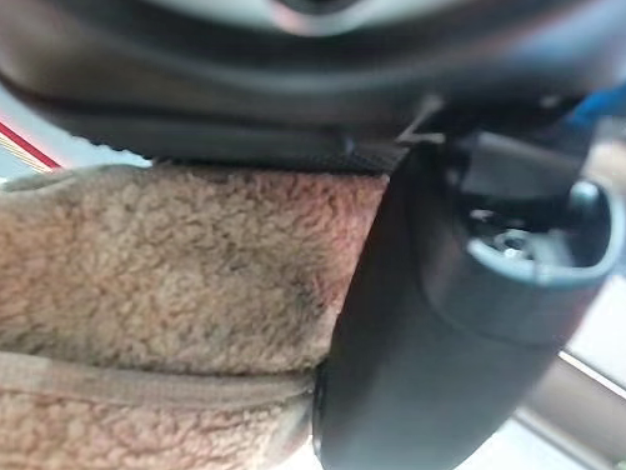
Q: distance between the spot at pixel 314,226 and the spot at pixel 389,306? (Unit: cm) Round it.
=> 3 centimeters.
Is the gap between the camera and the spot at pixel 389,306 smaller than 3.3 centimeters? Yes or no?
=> No.
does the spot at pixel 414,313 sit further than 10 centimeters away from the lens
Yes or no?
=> No.
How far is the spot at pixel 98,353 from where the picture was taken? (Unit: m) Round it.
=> 0.08 meters.
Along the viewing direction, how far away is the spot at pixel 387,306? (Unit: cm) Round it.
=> 6 centimeters.
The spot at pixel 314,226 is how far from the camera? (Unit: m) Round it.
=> 0.08 meters.
